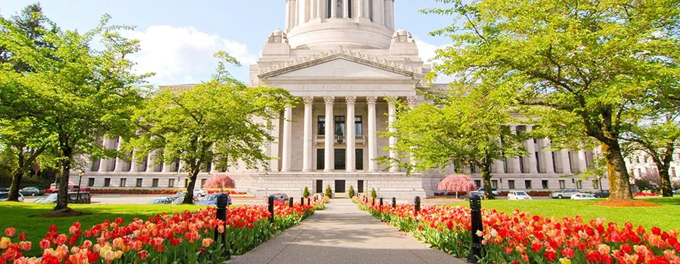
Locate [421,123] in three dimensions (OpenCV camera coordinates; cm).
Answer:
(572, -58, 2578)

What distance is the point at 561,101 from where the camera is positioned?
1612 cm

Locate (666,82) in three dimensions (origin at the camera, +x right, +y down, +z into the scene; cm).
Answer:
(1121, -170, 1262)

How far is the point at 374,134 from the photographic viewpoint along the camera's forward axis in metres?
46.3

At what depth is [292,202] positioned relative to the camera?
18844 millimetres

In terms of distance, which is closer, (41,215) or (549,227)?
(549,227)

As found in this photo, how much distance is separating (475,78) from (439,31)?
2.65 meters

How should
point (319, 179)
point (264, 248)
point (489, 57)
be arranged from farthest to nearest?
point (319, 179) → point (489, 57) → point (264, 248)

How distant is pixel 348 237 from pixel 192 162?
15784mm

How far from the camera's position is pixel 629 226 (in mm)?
6000

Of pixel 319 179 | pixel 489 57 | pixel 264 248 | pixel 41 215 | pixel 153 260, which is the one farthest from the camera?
pixel 319 179

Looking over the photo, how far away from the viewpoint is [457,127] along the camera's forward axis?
2495 centimetres

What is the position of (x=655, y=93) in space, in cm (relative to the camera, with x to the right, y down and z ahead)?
(1192, -145, 1386)

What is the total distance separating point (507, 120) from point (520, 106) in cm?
235

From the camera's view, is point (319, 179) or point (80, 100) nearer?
point (80, 100)

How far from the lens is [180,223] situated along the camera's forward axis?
7352 millimetres

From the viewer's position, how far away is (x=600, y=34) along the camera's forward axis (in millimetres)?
13109

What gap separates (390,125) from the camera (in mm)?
31578

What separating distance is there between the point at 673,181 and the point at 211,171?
91078mm

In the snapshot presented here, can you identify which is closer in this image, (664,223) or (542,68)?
(664,223)

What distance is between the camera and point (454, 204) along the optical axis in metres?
21.8

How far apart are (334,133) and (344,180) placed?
7.50m

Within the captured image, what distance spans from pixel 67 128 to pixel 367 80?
36254 millimetres
